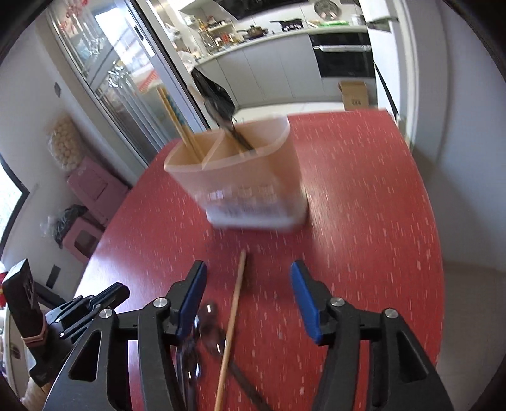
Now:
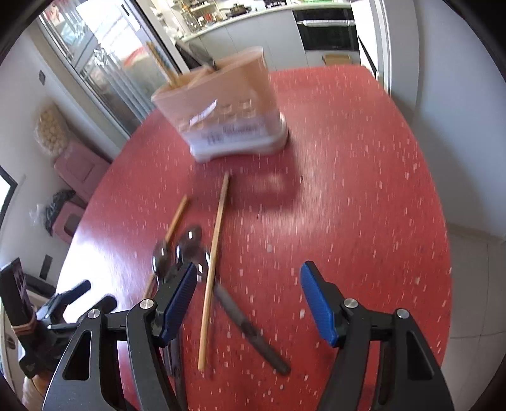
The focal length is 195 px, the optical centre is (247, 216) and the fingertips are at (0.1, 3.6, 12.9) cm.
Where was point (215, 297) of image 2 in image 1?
[229, 371]
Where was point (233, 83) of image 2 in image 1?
[255, 170]
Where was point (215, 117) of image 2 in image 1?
[233, 197]
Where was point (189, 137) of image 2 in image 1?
[206, 206]
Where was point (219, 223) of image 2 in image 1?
[235, 307]
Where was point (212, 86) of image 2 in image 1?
[232, 171]
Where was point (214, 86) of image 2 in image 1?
[234, 171]
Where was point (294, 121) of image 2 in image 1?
[314, 190]
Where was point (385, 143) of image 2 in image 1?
[403, 225]
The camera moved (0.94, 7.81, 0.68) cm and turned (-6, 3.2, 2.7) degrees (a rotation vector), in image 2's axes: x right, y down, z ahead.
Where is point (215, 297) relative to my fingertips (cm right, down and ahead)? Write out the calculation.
Same point in image 1: (229, 371)
Lens distortion: too large to triangulate
Estimated depth ≈ 18.2 cm
Right of the camera ≈ -3.3 cm
Down from the camera ≈ 8.1 cm
Offset = (right, down, depth) - fingertips = (-3.3, 8.1, 18.2) - (0.1, 3.6, 12.9) = (-3.4, 4.5, 5.3) cm
If I closed now, would that point be between the fingertips? no
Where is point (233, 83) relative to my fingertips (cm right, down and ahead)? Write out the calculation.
Same point in image 1: (255, 170)
Lens distortion: too large to triangulate
Estimated depth ≈ 17.0 cm
Right of the camera ≈ -1.5 cm
Down from the camera ≈ -14.0 cm
Offset = (right, down, depth) - fingertips = (-1.5, -14.0, 17.0) - (0.1, 3.6, 12.9) = (-1.6, -17.6, 4.1) cm
If I closed now, would that point be between the fingertips? no
